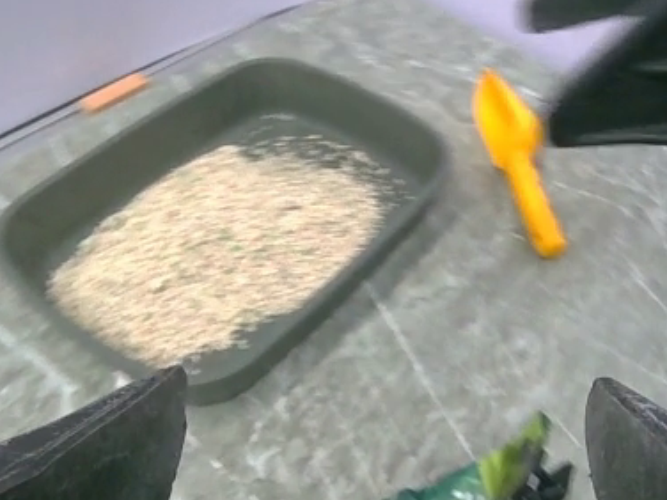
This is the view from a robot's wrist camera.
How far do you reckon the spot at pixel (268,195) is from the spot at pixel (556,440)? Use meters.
0.34m
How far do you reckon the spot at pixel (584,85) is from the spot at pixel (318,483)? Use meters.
0.36m
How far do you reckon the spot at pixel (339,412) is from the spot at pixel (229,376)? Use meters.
0.09m
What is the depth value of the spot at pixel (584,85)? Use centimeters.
20cm
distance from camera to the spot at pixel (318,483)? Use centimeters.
48cm
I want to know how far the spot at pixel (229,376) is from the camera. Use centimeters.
48cm
